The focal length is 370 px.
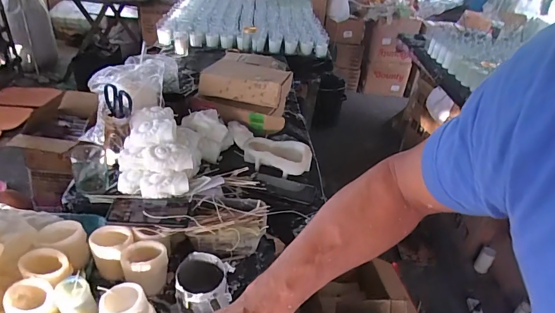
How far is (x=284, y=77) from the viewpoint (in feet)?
3.988

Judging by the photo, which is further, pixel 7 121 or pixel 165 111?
pixel 7 121

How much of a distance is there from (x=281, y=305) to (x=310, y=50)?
161.0cm

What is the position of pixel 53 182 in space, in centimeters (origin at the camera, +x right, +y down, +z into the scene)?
(-100.2, 11.7, 167.2)

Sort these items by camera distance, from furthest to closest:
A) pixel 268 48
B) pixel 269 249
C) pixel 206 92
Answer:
pixel 268 48, pixel 206 92, pixel 269 249

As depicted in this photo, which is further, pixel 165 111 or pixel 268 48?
pixel 268 48

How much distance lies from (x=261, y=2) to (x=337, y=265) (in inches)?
100.88

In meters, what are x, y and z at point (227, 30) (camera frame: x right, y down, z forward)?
(-0.246, -0.617, 1.827)

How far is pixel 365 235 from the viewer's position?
1.409ft

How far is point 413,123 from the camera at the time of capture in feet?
7.241

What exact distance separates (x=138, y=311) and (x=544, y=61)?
57.4 centimetres

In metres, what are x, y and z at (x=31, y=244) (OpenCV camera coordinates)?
(-0.437, 0.156, 0.663)

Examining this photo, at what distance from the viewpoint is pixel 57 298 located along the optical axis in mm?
565

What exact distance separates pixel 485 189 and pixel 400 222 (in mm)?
160

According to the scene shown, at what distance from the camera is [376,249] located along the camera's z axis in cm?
44.8

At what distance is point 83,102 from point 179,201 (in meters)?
1.398

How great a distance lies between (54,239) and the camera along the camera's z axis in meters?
0.679

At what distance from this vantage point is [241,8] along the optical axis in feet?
7.364

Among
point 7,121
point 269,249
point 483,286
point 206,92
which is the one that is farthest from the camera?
point 7,121

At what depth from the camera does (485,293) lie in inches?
62.88

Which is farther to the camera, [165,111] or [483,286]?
[483,286]

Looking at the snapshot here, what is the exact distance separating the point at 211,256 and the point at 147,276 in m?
0.120

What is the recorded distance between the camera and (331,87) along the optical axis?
259.0 cm
